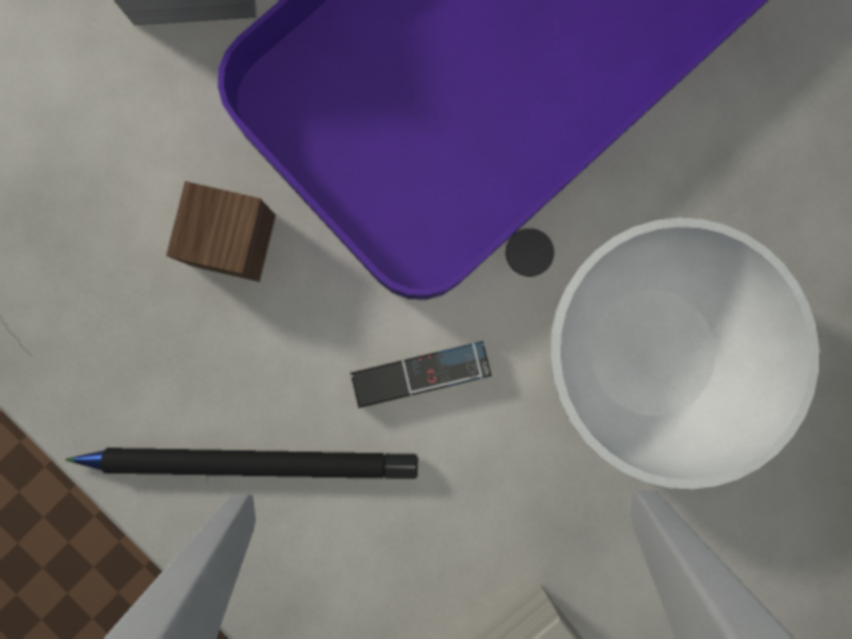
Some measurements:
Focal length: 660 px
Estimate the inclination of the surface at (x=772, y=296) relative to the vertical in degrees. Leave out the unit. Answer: 19
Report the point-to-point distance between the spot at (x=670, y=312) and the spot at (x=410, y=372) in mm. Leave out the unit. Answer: 100
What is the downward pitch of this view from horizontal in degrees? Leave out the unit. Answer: 86
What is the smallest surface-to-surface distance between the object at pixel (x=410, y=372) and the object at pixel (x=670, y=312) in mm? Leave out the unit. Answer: 24
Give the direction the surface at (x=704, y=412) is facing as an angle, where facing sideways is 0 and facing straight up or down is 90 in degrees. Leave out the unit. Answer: 54
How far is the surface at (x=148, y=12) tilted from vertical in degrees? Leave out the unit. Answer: 0
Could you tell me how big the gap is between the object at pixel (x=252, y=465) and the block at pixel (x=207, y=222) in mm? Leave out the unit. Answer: 62
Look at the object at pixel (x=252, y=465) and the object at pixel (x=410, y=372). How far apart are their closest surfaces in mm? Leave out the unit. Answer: 16
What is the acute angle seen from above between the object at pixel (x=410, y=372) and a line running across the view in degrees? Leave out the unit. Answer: 13
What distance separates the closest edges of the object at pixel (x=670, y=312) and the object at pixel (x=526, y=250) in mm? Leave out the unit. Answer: 17
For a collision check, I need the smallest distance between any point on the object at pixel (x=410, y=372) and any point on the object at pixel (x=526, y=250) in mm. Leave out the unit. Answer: 29
